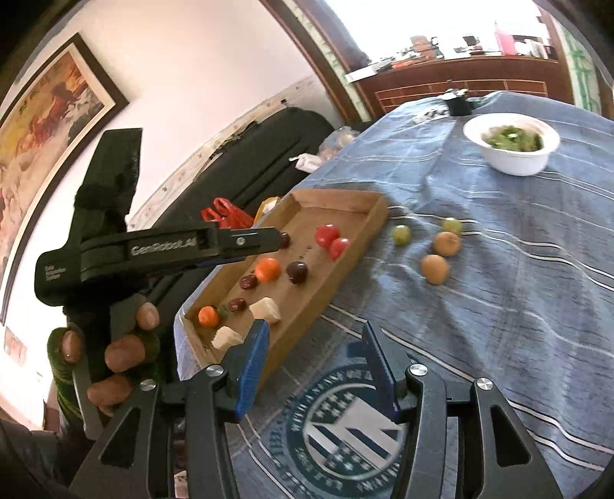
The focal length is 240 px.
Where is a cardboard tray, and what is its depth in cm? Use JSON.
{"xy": [359, 213], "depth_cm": 33.4}
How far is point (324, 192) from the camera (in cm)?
36.6
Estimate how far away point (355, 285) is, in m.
0.256
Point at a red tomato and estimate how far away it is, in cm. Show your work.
Position in the image: (329, 233)
Opposite edges: (318, 243), (335, 226)
Span in the image = sqrt((335 - 318)^2 + (243 - 226)^2) = 24 px
Physical span ≈ 3.2 cm
Depth = focal length * physical span / span in the image = 240 * 3.2 / 24 = 32.0 cm
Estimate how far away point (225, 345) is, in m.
0.260
